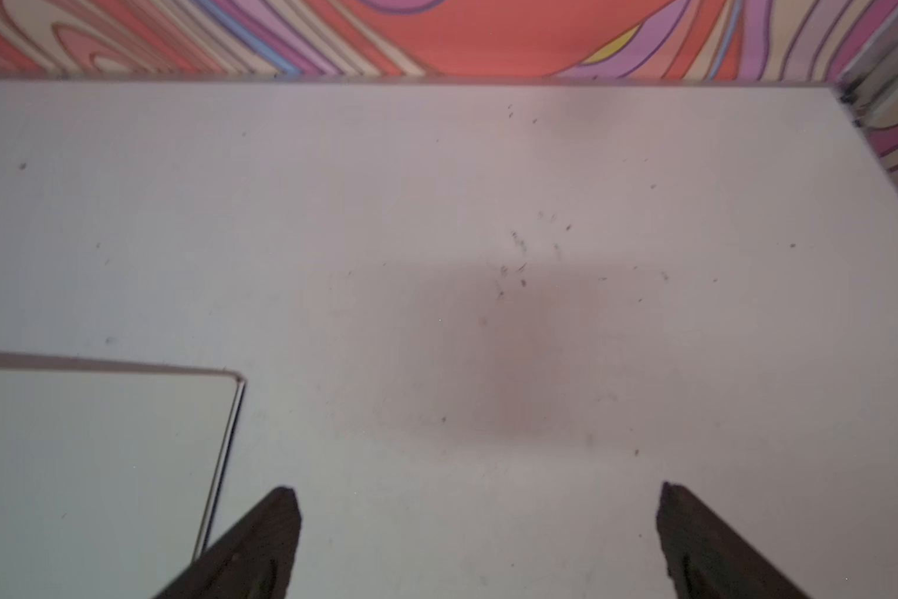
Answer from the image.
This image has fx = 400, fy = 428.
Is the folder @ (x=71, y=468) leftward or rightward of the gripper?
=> left
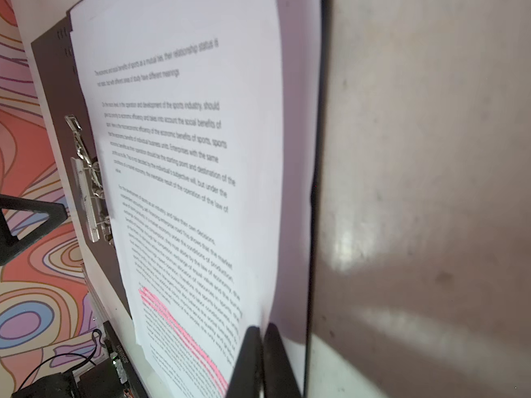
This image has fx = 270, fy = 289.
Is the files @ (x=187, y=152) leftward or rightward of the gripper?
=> left
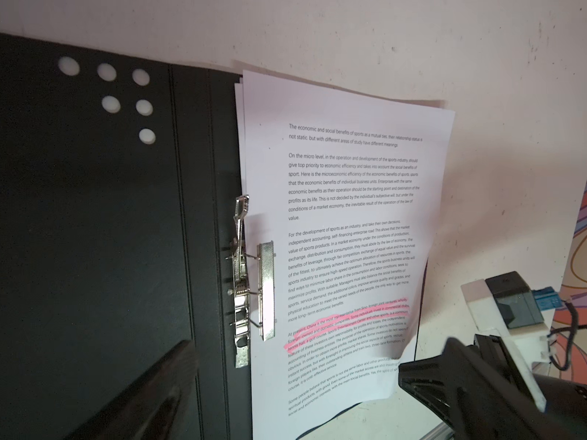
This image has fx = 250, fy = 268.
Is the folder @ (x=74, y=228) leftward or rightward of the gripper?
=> left
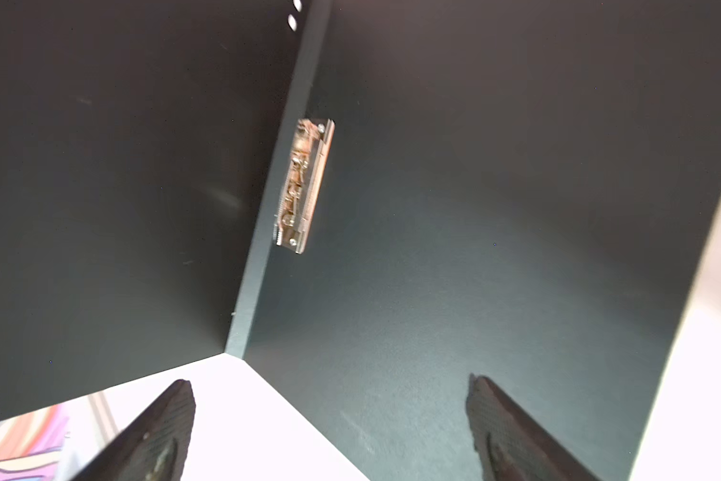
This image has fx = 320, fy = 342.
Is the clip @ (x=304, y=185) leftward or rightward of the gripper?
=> left
